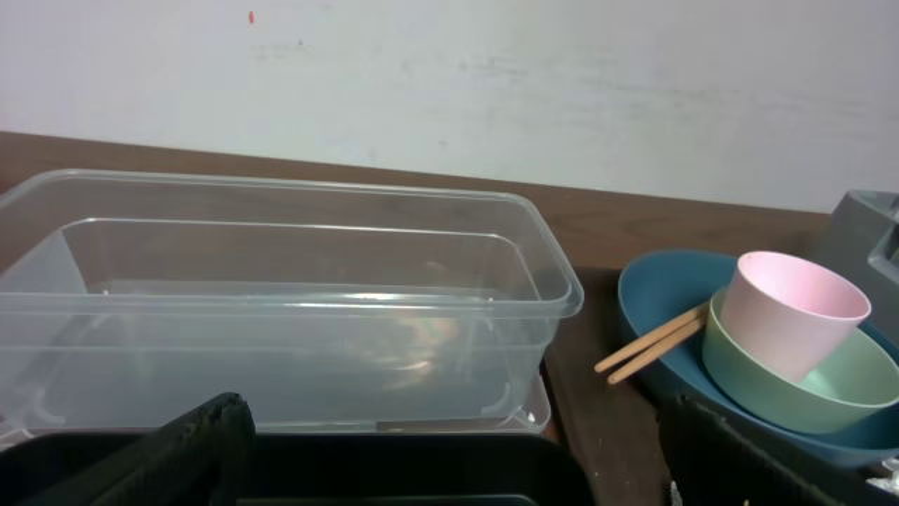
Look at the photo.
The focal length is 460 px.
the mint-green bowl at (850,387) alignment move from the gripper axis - right 0.281 meters, then down 0.152 meters
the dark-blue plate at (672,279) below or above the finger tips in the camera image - above
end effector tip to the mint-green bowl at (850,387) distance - 0.364 meters
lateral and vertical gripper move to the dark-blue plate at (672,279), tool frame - right 0.195 meters, then down 0.125 meters
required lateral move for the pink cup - right
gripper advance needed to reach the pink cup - 0.163 meters
